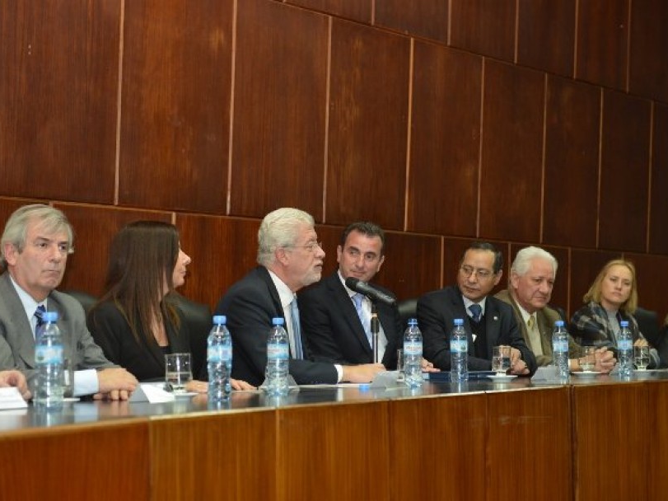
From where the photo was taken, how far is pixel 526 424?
3498mm

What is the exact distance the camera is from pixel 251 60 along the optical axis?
17.6 feet

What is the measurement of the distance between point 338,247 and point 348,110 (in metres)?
1.07

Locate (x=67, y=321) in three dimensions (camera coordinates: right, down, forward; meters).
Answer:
(-0.89, 0.24, 3.60)

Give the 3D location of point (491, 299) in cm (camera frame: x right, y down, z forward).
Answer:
(78, 24, 536)

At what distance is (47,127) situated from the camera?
14.8 ft

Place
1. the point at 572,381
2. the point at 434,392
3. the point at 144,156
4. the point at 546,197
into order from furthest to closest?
1. the point at 546,197
2. the point at 144,156
3. the point at 572,381
4. the point at 434,392

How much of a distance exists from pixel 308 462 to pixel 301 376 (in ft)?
4.00

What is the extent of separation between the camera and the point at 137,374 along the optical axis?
3.73m

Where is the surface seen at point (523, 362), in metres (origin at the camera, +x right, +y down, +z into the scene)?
(0.82, 0.48, 4.65)

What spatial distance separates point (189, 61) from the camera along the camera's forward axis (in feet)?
16.6

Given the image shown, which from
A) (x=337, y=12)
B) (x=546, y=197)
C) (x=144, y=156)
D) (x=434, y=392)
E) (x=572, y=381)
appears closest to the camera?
(x=434, y=392)

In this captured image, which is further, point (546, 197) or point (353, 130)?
point (546, 197)

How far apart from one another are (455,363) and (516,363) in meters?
0.52

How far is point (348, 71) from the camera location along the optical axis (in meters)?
5.85

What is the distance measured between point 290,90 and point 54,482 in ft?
12.0

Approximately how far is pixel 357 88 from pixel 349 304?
1.60m

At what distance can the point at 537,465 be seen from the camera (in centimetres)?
352

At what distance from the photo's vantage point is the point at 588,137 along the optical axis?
7.47m

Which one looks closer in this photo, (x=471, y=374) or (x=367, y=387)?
(x=367, y=387)

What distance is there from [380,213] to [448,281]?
2.41 feet

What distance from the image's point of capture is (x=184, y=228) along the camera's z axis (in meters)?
5.06
